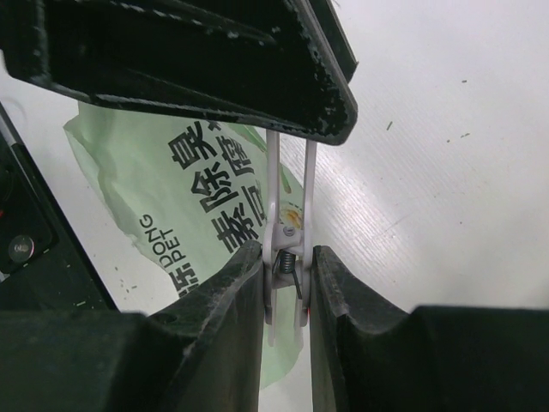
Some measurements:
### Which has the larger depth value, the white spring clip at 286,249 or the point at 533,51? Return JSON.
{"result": "point at 533,51"}

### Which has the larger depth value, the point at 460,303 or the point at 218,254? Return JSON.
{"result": "point at 460,303"}

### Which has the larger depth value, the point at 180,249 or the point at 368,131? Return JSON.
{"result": "point at 368,131"}

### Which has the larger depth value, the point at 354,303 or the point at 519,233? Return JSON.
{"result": "point at 519,233"}

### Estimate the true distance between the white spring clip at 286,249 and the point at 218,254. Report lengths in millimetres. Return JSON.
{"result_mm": 81}

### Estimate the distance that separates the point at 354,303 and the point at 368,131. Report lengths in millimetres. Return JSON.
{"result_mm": 327}

